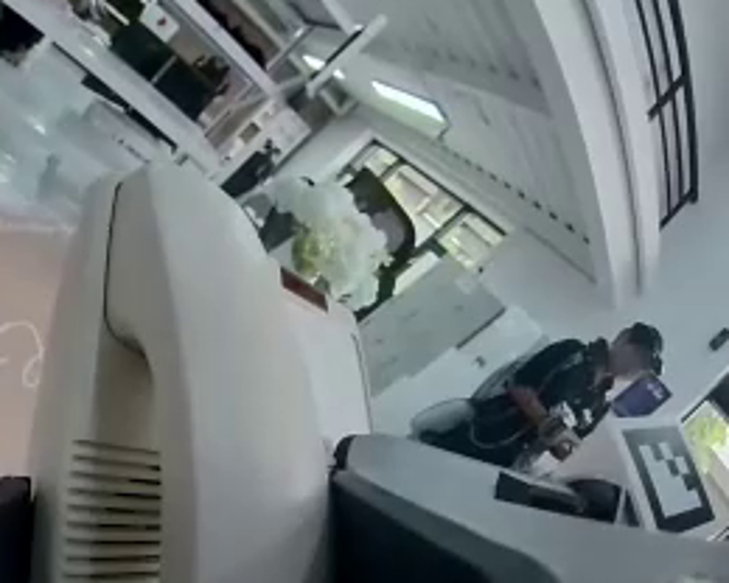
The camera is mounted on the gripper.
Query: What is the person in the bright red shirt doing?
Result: The shirt is dark, not red; they're sitting and seem to be holding something.
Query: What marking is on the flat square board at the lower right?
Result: It has a blocky black-and-white pattern with a thick black border, like a fiducial marker.
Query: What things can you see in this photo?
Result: A large off-white object with slots, white flowers, a seated person, windows, a ceiling light and a black-and-white marker board are in view.
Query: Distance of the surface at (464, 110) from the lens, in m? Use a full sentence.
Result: By my estimate, the surface at (464, 110) is 3.89 metres from the camera.
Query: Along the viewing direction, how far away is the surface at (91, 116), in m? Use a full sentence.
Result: The depth at the surface at (91, 116) is 1.83 metres.
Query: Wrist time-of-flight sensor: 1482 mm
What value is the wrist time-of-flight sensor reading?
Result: 1482 mm
